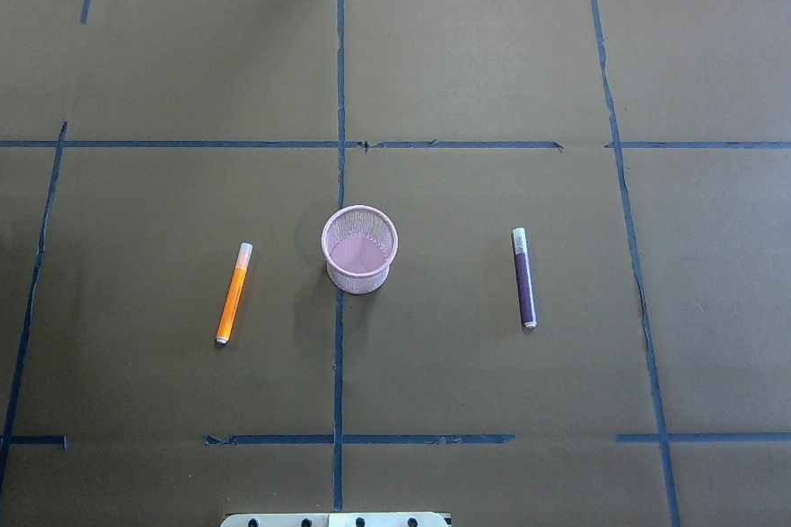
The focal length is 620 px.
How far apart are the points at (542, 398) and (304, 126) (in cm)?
49.1
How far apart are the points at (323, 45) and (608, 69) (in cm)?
43.6
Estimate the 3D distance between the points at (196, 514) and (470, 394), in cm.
35.7
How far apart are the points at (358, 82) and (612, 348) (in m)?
0.51
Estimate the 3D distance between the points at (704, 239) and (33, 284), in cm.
90.5
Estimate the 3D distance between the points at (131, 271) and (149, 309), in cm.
5.8
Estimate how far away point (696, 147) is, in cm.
90.0
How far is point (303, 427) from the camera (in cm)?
76.2
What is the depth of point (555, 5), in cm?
98.9
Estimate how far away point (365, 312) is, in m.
0.82
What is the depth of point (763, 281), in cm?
83.2
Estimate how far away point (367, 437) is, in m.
0.76
